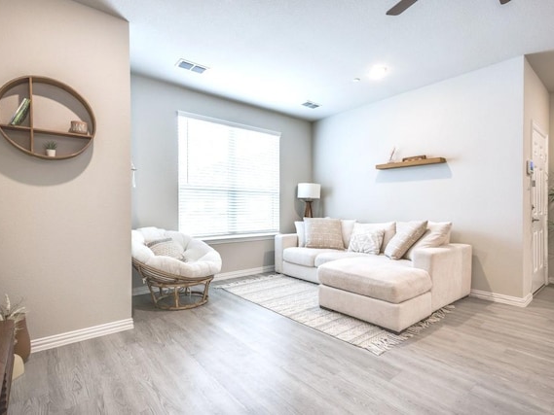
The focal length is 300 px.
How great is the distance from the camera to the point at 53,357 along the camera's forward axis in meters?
2.16

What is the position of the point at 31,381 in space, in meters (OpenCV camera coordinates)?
(-1.51, 1.07, 1.86)

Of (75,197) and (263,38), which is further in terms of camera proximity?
(263,38)

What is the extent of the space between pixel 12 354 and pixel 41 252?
99 centimetres

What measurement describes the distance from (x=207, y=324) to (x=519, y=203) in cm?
346

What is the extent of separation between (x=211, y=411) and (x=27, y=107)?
94.9 inches

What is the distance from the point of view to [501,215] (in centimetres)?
340

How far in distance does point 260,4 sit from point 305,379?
9.10 ft

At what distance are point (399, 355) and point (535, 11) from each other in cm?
294

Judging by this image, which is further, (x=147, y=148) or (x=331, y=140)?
(x=331, y=140)

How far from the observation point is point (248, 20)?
2635 mm

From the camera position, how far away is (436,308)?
2.99m

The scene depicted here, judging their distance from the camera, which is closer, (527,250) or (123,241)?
(123,241)

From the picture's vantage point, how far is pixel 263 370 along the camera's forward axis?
2.01 m

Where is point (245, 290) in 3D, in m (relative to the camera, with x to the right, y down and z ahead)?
(-0.40, 1.05, 3.86)

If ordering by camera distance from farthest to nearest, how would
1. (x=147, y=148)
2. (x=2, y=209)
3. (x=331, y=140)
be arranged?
(x=331, y=140) → (x=147, y=148) → (x=2, y=209)

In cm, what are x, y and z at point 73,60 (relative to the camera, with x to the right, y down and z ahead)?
(-162, -117, 240)

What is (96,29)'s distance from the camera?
8.20 feet

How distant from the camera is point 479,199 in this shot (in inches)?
141

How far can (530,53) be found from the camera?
320 centimetres

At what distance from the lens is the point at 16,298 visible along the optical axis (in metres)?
2.18

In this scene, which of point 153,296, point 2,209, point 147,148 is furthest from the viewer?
point 147,148

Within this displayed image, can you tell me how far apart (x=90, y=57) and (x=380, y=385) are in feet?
10.6
